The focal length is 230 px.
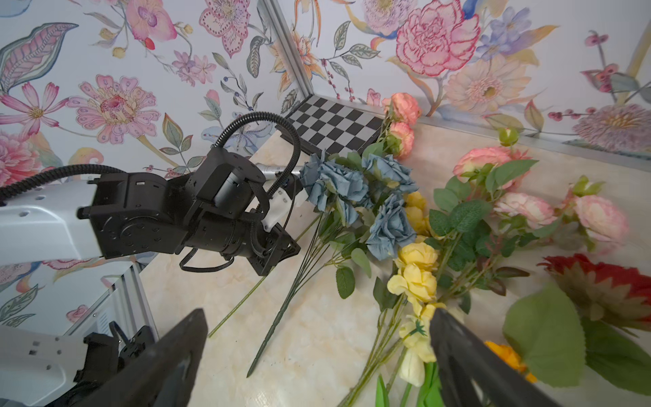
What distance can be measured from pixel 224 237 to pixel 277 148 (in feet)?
1.467

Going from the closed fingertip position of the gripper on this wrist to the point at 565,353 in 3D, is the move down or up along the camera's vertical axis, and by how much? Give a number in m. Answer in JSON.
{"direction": "down", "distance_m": 0.096}

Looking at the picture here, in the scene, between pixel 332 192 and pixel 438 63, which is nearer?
pixel 332 192

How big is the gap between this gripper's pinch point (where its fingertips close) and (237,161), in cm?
21.9

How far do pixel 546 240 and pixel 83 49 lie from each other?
845mm

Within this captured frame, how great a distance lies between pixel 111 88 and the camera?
0.497 m

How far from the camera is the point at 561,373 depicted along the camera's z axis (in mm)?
226

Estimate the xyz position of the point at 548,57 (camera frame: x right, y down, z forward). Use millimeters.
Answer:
(349, -194, 342)

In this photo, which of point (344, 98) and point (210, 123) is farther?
point (344, 98)

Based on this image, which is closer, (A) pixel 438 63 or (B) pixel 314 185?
(B) pixel 314 185

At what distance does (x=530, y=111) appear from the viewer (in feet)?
1.342

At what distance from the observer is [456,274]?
1.112 ft

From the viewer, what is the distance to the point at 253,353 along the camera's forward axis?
0.392 metres

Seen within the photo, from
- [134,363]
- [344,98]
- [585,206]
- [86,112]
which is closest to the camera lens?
[134,363]

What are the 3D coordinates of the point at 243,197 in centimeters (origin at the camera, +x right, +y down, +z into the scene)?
(-8.7, 0.2, 26.6)

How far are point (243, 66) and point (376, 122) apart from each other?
41.7 centimetres

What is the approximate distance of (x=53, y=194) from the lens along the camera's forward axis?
207mm

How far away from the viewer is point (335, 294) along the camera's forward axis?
0.392 metres

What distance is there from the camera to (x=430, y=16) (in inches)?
16.08

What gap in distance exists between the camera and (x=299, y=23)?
2.073 ft

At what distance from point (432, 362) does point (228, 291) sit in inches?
15.25

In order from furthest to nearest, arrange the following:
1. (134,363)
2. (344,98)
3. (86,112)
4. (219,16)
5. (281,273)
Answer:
(344,98) → (219,16) → (86,112) → (281,273) → (134,363)

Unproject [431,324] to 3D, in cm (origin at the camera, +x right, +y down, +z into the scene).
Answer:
(4.9, 5.2, 9.8)

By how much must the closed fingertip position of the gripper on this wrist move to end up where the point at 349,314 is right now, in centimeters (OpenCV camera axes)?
(5.0, 12.9, 27.2)

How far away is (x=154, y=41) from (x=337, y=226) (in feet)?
1.854

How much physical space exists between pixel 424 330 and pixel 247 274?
1.152 feet

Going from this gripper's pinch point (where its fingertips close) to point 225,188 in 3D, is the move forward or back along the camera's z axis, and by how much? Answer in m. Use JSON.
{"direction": "forward", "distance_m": 0.163}
